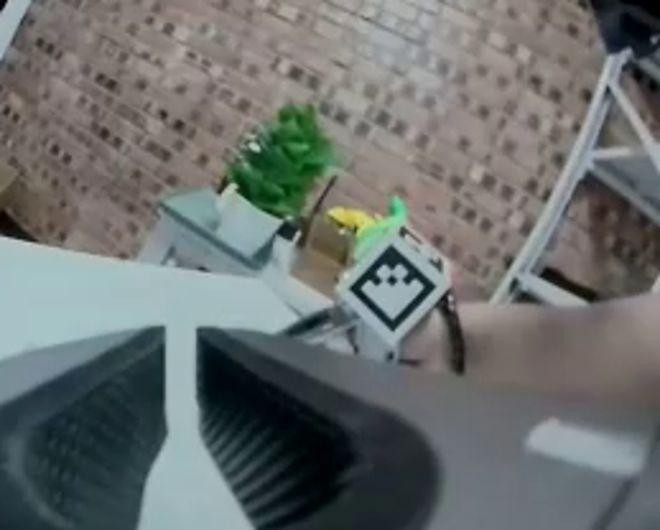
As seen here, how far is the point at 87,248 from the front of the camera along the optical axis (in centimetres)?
129.0

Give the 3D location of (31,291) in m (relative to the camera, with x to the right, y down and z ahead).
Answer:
(-0.245, 0.040, 0.271)

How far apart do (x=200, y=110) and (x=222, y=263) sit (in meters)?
0.746

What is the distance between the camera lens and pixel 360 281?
33.8cm

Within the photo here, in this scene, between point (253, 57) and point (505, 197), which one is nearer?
point (253, 57)

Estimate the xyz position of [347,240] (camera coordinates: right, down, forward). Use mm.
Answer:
(39, -52, 893)

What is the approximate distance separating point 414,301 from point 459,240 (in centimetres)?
102.3

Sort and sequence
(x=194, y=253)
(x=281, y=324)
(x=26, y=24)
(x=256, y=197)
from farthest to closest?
(x=26, y=24) > (x=194, y=253) > (x=256, y=197) > (x=281, y=324)

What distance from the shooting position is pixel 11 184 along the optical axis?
1117 mm

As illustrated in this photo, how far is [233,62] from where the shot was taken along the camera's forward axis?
3.781 feet

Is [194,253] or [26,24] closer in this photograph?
[194,253]

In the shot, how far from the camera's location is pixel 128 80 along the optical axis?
114.5 centimetres

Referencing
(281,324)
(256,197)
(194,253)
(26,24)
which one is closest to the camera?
(281,324)

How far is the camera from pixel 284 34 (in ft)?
3.733

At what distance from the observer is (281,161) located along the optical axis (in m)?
0.615

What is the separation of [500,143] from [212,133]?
934 millimetres

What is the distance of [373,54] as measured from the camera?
1.167 metres

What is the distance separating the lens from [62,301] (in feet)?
0.964

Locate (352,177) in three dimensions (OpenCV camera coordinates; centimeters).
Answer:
(7.9, -27.1, 125.2)

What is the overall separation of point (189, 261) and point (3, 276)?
48.8 cm

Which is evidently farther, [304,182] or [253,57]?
[253,57]

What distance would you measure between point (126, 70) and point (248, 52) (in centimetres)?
47.8

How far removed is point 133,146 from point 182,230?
744 mm
